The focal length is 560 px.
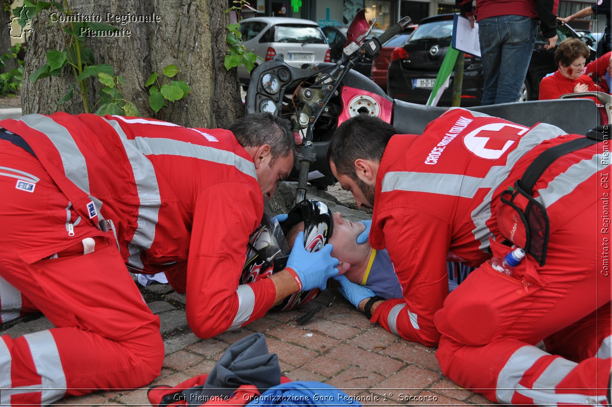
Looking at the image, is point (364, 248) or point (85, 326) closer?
point (85, 326)

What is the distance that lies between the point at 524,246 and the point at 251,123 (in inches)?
59.3

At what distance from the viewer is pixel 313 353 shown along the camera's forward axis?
2.52m

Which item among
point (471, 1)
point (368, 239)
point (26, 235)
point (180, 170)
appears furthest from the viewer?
point (471, 1)

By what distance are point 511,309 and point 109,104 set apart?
2546 mm

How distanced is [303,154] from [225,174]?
1.15 meters

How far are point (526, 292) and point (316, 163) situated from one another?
2.39 meters

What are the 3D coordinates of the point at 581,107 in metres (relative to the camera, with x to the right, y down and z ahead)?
(1.89, -0.66, 3.82)

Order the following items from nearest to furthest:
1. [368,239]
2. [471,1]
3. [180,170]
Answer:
[180,170] → [368,239] → [471,1]

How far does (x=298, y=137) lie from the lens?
152 inches

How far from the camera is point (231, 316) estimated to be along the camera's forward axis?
248cm

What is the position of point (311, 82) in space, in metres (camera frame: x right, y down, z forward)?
(0.04, -0.89, 4.14)

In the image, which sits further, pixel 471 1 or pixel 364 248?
pixel 471 1

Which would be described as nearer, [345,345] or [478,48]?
[345,345]

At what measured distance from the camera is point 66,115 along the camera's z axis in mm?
2537

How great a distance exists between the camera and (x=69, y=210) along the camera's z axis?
87.9 inches

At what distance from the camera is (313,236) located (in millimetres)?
3082

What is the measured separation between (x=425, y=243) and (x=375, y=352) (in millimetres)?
571

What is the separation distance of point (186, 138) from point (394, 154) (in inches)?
38.8

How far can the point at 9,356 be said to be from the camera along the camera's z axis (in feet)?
6.42

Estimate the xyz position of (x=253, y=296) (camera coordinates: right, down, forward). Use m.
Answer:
(-0.24, 0.43, 2.58)

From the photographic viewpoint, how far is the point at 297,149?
3533mm

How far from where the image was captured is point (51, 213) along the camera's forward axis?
2166 mm
